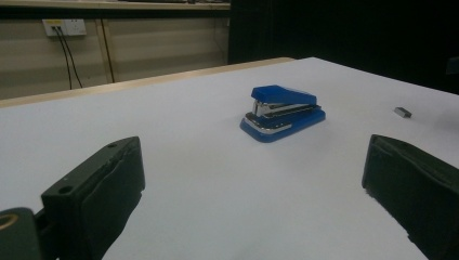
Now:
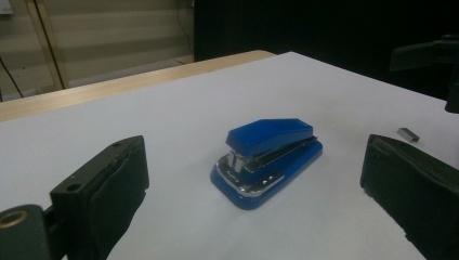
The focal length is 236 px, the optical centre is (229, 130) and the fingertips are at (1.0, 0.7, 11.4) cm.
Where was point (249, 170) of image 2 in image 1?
[266, 116]
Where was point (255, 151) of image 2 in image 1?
[270, 100]
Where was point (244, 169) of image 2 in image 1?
[262, 116]
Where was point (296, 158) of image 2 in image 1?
[302, 117]
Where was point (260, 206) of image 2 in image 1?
[273, 141]
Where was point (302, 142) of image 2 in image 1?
[308, 107]
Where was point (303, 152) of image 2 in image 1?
[309, 114]
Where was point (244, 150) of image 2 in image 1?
[262, 97]
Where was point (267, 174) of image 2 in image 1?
[280, 123]
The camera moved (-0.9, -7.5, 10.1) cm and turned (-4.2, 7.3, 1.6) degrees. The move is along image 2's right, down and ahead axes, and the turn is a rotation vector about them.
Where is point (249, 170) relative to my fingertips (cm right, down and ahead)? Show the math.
In image 1: (266, 116)
Lens distortion: small
Corrected for the turn = (266, 116) rotated by (4.2, -7.3, -1.6) degrees = (235, 98)
Disparity in y = 98 - 170 = -72 px
Pixels from centre = 98 - 130 = -32 px
Depth = (focal length * move down - pixels from centre * move ahead) / disparity = (236 * (-7.5) - (-32) * 10.1) / (-72) = (-1770 - (-323.2)) / (-72) = -1446.8 / (-72) = 20.1 cm
Right of the camera = (x - centre x) * depth / focal length = (249 - 229) * 20.1 / 236 = 1.7 cm
Down from the camera = (y - centre y) * depth / focal length = (170 - 130) * 20.1 / 236 = 3.4 cm
From the fingertips = (right, down, depth) - fingertips = (1.7, 3.4, 20.1) - (1.0, 0.7, 11.4) = (0.7, 2.7, 8.7) cm
Would closing now pinch that exact spot? no
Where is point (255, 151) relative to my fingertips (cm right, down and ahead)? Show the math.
In image 1: (270, 100)
Lens distortion: small
Corrected for the turn = (270, 100) rotated by (4.2, -7.3, -1.6) degrees = (239, 82)
Disparity in y = 82 - 151 = -69 px
Pixels from centre = 82 - 130 = -48 px
Depth = (focal length * move down - pixels from centre * move ahead) / disparity = (236 * (-7.5) - (-48) * 10.1) / (-69) = (-1770 - (-484.8)) / (-69) = -1285.2 / (-69) = 18.6 cm
Right of the camera = (x - centre x) * depth / focal length = (255 - 229) * 18.6 / 236 = 2.0 cm
Down from the camera = (y - centre y) * depth / focal length = (151 - 130) * 18.6 / 236 = 1.7 cm
From the fingertips = (right, down, depth) - fingertips = (2.0, 1.7, 18.6) - (1.0, 0.7, 11.4) = (1.0, 1.0, 7.2) cm
Would closing now pinch that exact spot? no
